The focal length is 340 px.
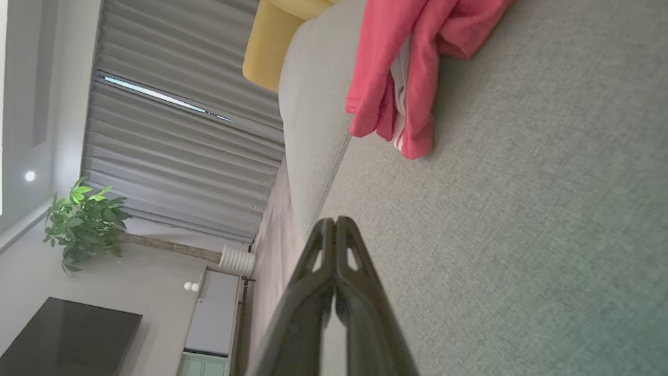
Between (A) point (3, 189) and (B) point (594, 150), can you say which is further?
(A) point (3, 189)

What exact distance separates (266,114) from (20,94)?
2.136 metres

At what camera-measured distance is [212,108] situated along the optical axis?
141.21 inches

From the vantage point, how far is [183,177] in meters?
3.850

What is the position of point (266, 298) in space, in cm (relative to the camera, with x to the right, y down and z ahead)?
(-51.5, 84.7, 252.6)

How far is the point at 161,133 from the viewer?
360.8cm

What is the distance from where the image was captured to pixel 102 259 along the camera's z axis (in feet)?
10.281

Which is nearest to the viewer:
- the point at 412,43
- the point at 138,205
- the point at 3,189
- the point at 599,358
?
the point at 599,358

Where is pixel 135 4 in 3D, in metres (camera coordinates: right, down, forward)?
(-1.835, -1.701, 3.101)

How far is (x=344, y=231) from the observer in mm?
95

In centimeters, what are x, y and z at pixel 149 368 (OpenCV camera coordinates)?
(-136.9, 134.1, 239.1)

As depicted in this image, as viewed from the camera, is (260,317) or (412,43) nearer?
(412,43)

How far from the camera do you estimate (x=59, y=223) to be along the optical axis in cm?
294.3

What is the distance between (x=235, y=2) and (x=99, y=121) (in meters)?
1.868

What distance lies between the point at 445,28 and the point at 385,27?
0.122 ft

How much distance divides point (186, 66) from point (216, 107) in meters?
0.484

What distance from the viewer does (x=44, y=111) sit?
3.121m

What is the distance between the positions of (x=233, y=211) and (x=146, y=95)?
1573 mm

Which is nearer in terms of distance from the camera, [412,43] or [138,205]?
[412,43]

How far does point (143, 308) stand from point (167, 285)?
0.344 m

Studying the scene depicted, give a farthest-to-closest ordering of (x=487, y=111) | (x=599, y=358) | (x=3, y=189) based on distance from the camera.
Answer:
(x=3, y=189) > (x=487, y=111) > (x=599, y=358)

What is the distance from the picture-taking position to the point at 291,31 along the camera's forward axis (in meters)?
2.539

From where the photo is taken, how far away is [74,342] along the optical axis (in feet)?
7.412
